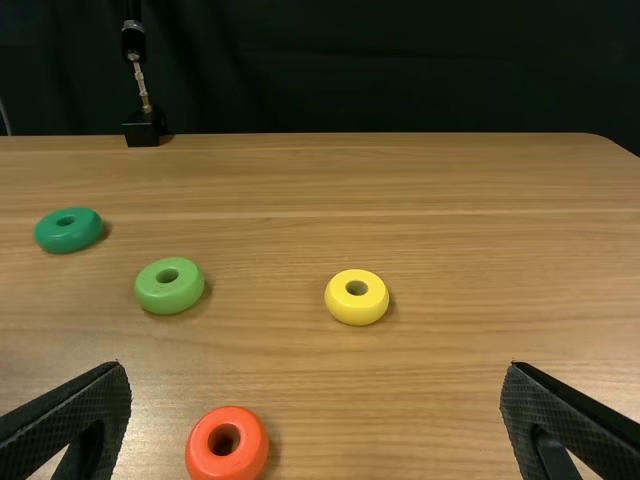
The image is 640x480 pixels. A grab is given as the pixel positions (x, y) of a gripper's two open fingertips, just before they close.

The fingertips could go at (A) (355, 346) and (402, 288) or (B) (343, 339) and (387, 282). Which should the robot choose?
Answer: B

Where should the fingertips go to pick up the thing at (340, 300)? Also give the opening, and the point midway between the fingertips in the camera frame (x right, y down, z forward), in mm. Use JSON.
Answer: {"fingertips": [[312, 299], [400, 309]], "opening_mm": 69, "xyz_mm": [33, 49, 304]}

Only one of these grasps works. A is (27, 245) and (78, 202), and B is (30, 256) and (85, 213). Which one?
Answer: B

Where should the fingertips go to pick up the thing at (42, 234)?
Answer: [[26, 249], [113, 221]]

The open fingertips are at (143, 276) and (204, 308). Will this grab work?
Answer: Yes

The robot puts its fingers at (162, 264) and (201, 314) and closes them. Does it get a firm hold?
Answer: Yes

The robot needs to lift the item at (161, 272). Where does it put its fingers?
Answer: [[124, 306], [217, 278]]

